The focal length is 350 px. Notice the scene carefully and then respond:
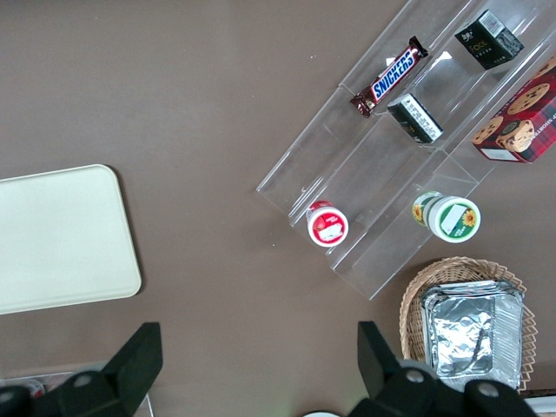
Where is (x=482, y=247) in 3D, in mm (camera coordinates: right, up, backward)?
(365, -76, -636)

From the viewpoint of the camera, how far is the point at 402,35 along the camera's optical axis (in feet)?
1.838

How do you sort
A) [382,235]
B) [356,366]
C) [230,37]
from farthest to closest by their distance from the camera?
1. [356,366]
2. [382,235]
3. [230,37]

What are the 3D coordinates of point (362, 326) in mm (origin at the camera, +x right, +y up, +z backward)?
(31, -46, -133)

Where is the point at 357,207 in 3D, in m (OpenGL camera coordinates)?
(0.133, -0.002, -0.621)

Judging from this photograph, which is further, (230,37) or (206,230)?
(206,230)

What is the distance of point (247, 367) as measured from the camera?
0.686 metres

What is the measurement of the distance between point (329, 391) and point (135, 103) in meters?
0.656

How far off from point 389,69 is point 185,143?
0.352 metres

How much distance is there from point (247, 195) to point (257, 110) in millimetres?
149

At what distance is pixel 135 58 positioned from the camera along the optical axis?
1.908 ft

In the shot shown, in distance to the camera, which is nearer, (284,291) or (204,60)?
(204,60)

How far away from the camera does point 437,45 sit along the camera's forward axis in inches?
21.76

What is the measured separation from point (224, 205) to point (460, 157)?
40.8 cm

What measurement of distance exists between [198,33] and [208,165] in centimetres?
21.7

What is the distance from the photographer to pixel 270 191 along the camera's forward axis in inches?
24.33

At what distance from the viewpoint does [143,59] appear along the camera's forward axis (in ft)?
1.906

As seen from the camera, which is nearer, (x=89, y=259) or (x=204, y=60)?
(x=204, y=60)

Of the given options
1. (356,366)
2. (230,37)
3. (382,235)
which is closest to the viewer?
(230,37)

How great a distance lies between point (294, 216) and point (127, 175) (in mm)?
308

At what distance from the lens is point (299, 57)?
22.63 inches

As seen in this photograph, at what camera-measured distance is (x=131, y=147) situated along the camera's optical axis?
610 mm

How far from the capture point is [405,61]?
467 mm
